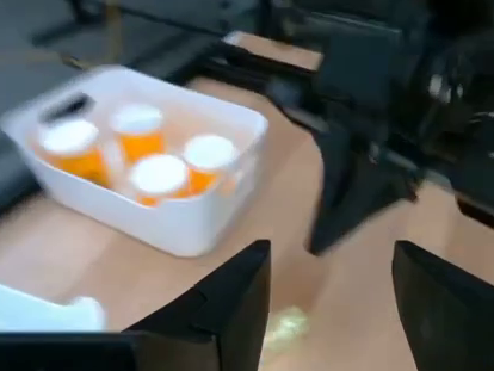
the cap located at [209, 150] lateral side relative to the gripper: left
lateral move to align with the white bin located at [181, 227]: 10.1 cm left
forward gripper travel left to the cap located at [209, 150]: 23.5 cm
